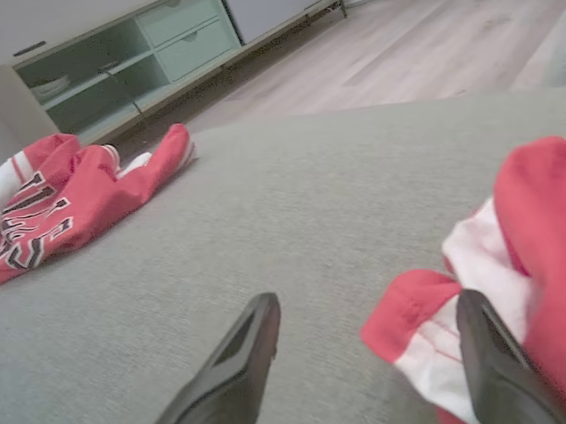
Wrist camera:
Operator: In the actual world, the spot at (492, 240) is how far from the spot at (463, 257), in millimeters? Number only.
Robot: 14
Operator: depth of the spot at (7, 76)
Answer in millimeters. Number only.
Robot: 1773
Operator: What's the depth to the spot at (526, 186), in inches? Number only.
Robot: 5.3
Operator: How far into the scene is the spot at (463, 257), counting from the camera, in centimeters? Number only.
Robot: 14.0
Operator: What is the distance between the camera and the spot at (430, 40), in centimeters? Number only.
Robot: 186.3
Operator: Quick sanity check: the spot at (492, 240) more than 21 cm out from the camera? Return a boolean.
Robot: false
